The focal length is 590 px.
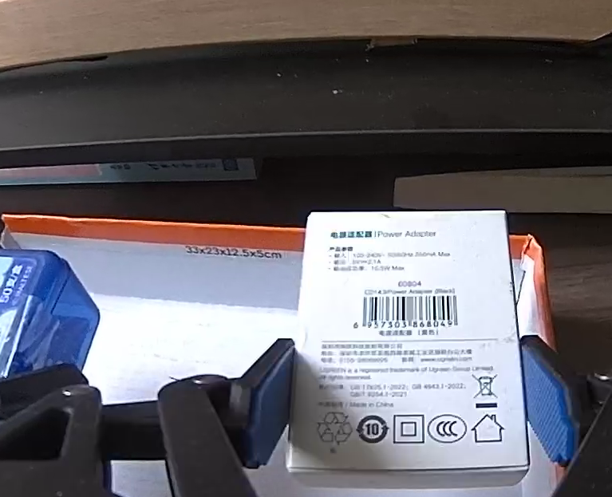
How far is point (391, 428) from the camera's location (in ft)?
0.406

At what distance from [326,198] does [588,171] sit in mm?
127

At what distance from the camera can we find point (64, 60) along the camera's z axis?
26.3cm

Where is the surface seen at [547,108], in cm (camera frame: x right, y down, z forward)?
(9.3, -5.4, 21.2)

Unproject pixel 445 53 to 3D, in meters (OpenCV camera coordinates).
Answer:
(0.058, -0.083, 0.241)

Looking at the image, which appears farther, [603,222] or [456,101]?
[603,222]

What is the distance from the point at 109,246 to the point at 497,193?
0.172m

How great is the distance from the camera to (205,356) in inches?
9.51

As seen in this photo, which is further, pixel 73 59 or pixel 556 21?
pixel 73 59

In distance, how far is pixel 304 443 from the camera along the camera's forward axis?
0.125m

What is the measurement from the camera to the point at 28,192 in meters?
0.332

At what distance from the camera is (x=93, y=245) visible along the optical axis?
9.51 inches

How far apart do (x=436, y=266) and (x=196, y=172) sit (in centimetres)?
19.6

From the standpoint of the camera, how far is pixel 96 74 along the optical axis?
10.39 inches

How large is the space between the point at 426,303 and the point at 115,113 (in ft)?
0.546

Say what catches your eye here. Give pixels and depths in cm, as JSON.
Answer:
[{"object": "white power adapter box", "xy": [413, 344], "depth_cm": 13.3}]

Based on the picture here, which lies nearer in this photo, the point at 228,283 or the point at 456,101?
the point at 456,101

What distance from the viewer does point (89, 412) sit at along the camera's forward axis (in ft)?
0.286
